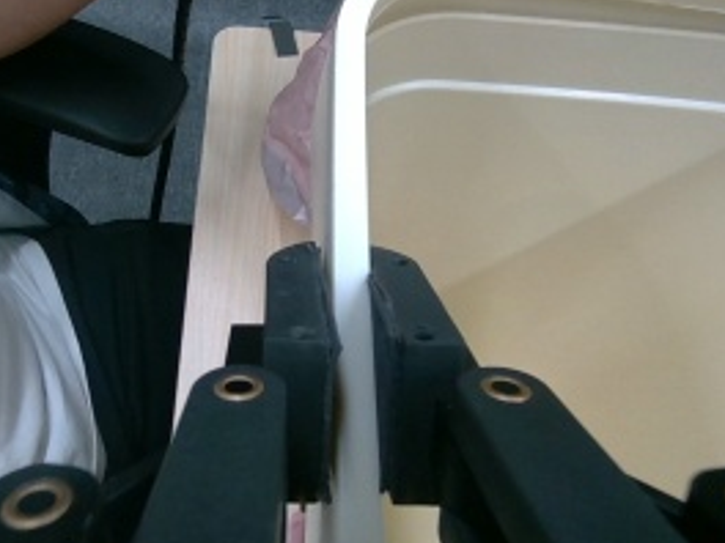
Looking at this photo, would you say the spot at pixel (470, 497) is nearer to the camera than the spot at pixel (517, 20)? Yes or no?
Answer:
Yes.
Report the depth value at the spot at pixel (679, 245).
Answer:
About 0.24 m.
How far from the camera would you say the spot at pixel (405, 42) is?
Answer:
About 0.17 m.
Say which is nearer to the lens: the spot at pixel (275, 207) or the spot at pixel (542, 344).
Answer:
The spot at pixel (542, 344).
depth of the spot at pixel (275, 4)
Answer:
About 1.41 m.
Can you estimate how far the spot at pixel (275, 207) is from the spot at pixel (542, 344)?
Answer:
About 0.25 m.
Q: distance between the spot at pixel (679, 245) and the spot at pixel (470, 497)?
Answer:
About 0.20 m.
